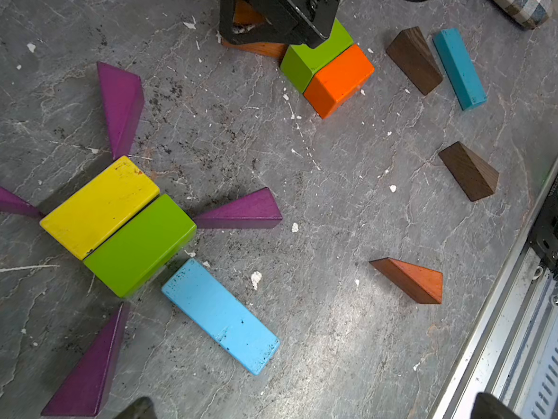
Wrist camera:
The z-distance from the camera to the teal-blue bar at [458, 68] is 36.1 cm.
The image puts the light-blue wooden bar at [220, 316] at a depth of 21.8 cm.
